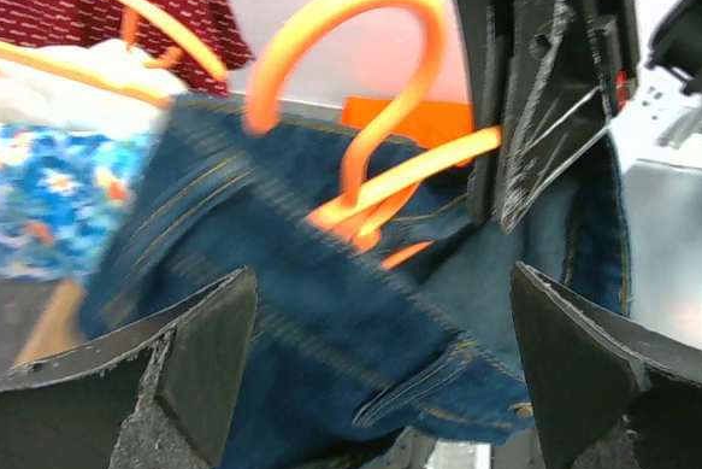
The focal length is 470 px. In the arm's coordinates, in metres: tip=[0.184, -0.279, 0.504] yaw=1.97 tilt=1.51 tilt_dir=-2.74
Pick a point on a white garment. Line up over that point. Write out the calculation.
White garment: at (31, 95)
Spot straight below the gripper: (387, 460)
Gap right in the picture ≈ -0.266 m
Gap up in the picture ≈ 0.209 m
Picture right, in the arm's axes = (cos(yaw), sin(yaw)) = (cos(1.97), sin(1.97)) = (-0.389, 0.921)
Picture up, in the arm's axes = (-sin(yaw), cos(yaw)) = (-0.921, -0.389)
Move = gap right × picture right + gap up × picture up = -0.266 × (-0.389, 0.921) + 0.209 × (-0.921, -0.389) = (-0.089, -0.326) m
Target = tip + move = (0.184, -0.279) + (-0.089, -0.326) = (0.095, -0.605) m
Distance to move = √((-0.089)² + (-0.326)²) = 0.338 m
Lined up before moving (within 0.02 m)? 0.338 ≥ 0.02, so no
